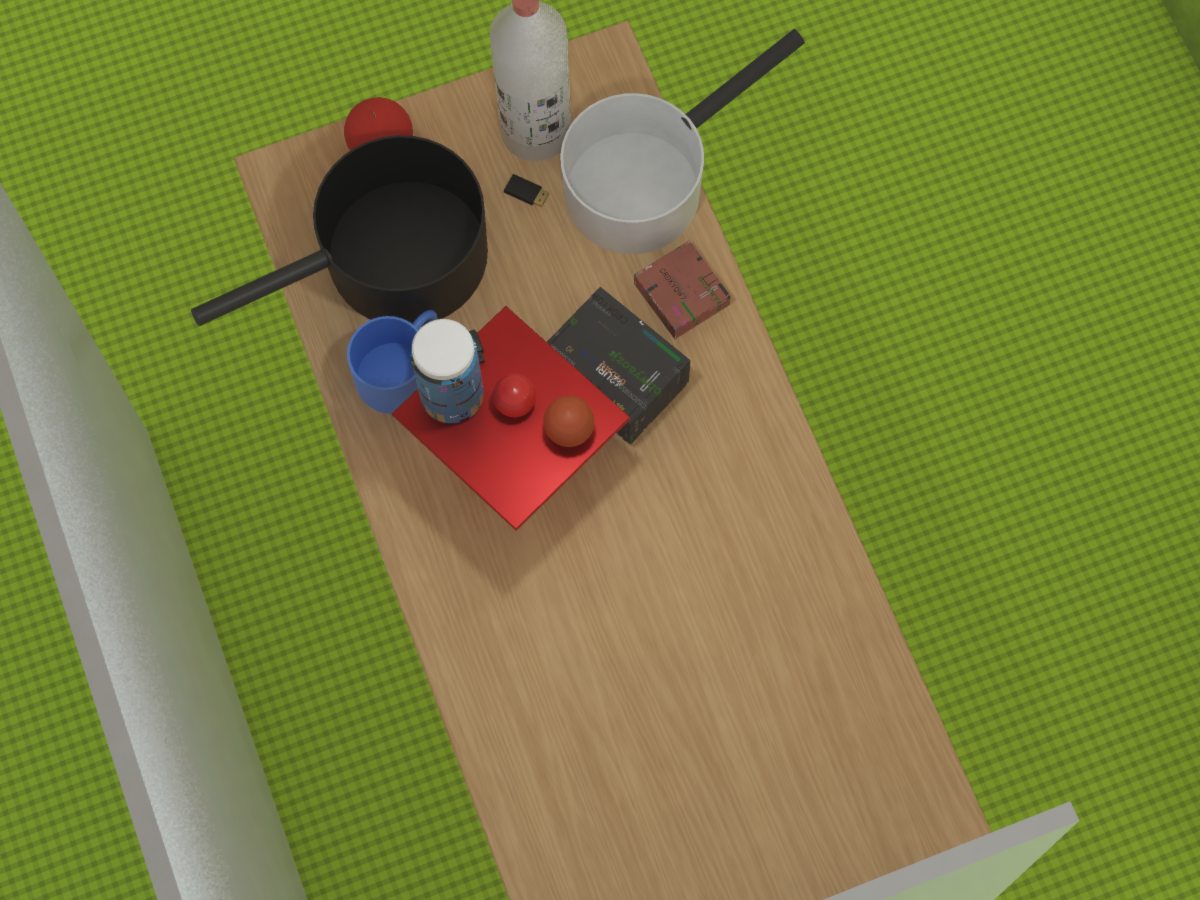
What's the z-distance of the pot at pixel 388,234 from the camera?
a: 5.09 m b: 0.78 m c: 1.46 m d: 2.72 m
d
What's the z-distance of the bottle at pixel 531,78 from the camera?
a: 2.56 m b: 5.10 m
a
What's the z-distance of the jar at pixel 447,371 from the camera?
a: 4.57 m b: 8.78 m c: 16.89 m d: 2.38 m
d
What's the z-distance of the surface at 817,740 from the camera?
a: 1.43 m b: 0.46 m c: 2.52 m d: 0.81 m
c
What's the z-distance of the ball at pixel 568,421 from the camera?
a: 2.45 m b: 4.62 m c: 1.30 m
a
What's the z-distance of the surface at 439,456 from the camera?
a: 4.80 m b: 17.68 m c: 9.21 m d: 2.50 m
d
is the surface at 469,582 behind the surface at 221,691 depth-wise
a: Yes b: No
b
Now find how far the bottle at pixel 531,78 is from the ball at pixel 568,421.
a: 0.66 m b: 0.41 m
b
